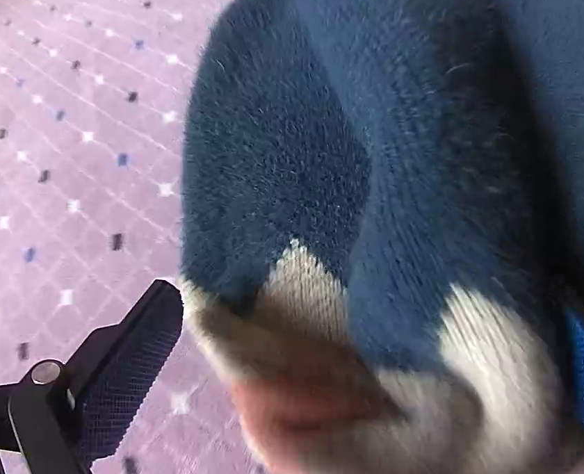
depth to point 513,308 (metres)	0.077
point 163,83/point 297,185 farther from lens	point 163,83
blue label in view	false
